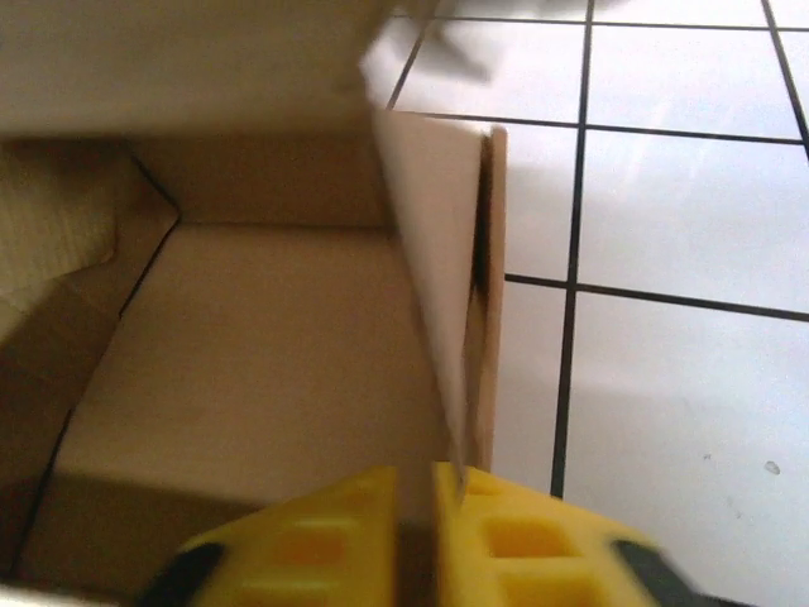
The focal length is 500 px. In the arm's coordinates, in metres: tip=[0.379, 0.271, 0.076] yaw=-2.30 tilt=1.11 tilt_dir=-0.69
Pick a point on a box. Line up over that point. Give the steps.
Box: pixel (250, 309)
Where the gripper would land: (432, 554)
Offset right in the picture ≈ -0.067 m
Offset up in the picture ≈ 0.090 m
Picture right, in the arm's axes = (cos(yaw), sin(yaw)) = (cos(-2.30), sin(-2.30)) = (-0.666, -0.746)
Picture up, in the arm's axes = (-sin(yaw), cos(yaw)) = (0.746, -0.666)
Move = offset right · picture right + offset up · picture up = -0.067 · (-0.666, -0.746) + 0.090 · (0.746, -0.666) = (0.112, -0.010) m
Target = tip + move = (0.379, 0.271) + (0.112, -0.010) = (0.491, 0.261) m
Distance to move = √(0.112² + (-0.010)²) = 0.112 m
Lined up before moving (within 0.02 m)? 0.112 ≥ 0.02, so no
